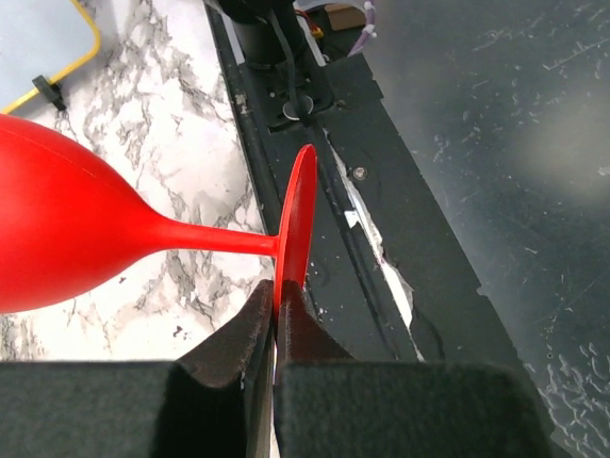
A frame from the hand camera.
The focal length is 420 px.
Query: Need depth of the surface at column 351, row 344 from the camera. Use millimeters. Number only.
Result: 312
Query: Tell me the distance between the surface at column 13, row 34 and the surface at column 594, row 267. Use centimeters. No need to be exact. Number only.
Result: 61
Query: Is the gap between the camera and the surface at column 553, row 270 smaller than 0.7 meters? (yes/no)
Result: Yes
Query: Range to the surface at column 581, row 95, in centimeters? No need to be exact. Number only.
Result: 36
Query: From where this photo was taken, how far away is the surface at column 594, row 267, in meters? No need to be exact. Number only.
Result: 0.30
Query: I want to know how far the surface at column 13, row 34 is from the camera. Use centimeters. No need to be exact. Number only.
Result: 46
